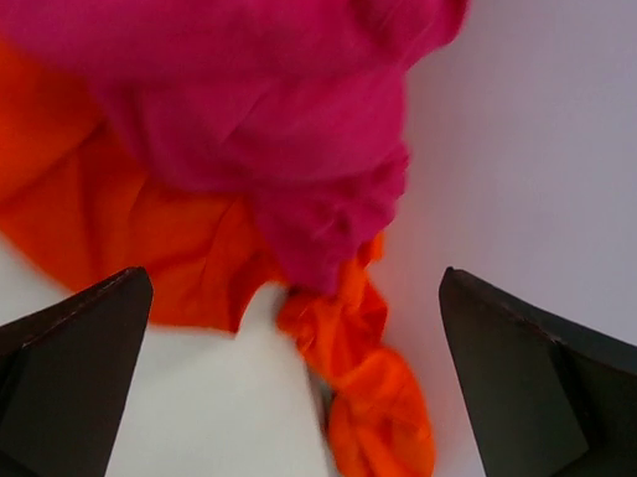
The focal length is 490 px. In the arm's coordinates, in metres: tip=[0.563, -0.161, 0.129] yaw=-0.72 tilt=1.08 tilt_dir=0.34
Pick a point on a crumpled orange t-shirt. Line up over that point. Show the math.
Crumpled orange t-shirt: pixel (86, 200)
Where the gripper would land: (135, 258)
Gap right in the picture ≈ -0.024 m
Gap up in the picture ≈ 0.028 m
Picture right, in the arm's axes = (cos(yaw), sin(yaw)) = (cos(-0.72), sin(-0.72)) = (0.752, -0.659)
Picture up, in the arm's axes = (-sin(yaw), cos(yaw)) = (0.659, 0.752)
Move = gap right × picture right + gap up × picture up = -0.024 × (0.752, -0.659) + 0.028 × (0.659, 0.752) = (0.000, 0.037) m
New position = tip + move = (0.563, -0.161) + (0.000, 0.037) = (0.563, -0.124) m
Distance to move = √(0.000² + 0.037²) = 0.037 m
Already lined up (within 0.02 m)? 0.037 ≥ 0.02, so no
